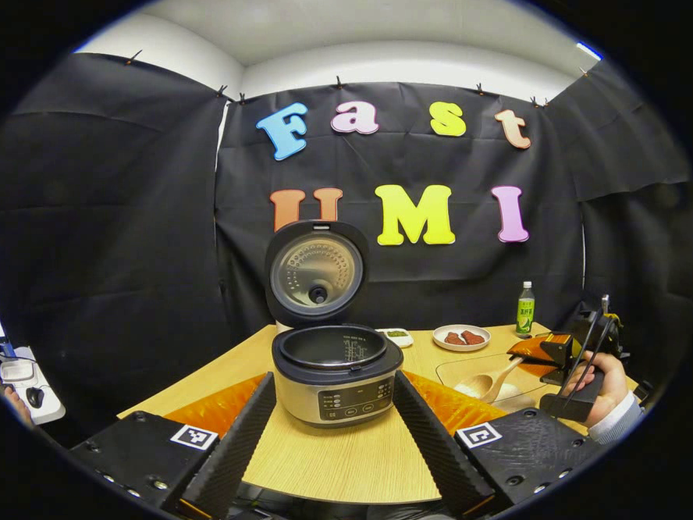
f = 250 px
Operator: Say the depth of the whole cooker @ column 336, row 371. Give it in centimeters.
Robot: 33.5 centimeters
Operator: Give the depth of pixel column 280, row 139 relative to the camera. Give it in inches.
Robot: 39.9 inches
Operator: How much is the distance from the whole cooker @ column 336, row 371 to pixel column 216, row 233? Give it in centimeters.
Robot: 95.3 centimeters
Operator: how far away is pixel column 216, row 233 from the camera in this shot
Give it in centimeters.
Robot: 101.9 centimeters
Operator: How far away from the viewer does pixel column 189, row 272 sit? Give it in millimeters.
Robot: 871 millimeters
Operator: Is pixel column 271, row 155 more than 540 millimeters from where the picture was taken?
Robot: yes
